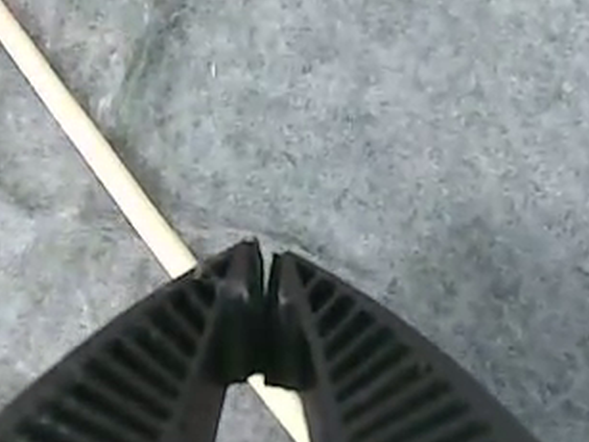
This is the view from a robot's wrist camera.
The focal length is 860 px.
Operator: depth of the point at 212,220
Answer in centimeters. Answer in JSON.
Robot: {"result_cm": 18.1}
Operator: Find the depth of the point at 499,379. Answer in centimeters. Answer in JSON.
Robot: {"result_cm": 16.0}
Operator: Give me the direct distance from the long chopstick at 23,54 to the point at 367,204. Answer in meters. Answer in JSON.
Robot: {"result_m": 0.089}
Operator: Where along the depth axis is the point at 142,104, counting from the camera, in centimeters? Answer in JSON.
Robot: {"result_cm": 19.3}
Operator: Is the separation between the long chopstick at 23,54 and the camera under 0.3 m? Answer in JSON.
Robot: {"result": true}
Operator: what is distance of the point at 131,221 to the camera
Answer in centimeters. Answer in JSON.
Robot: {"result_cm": 18.3}
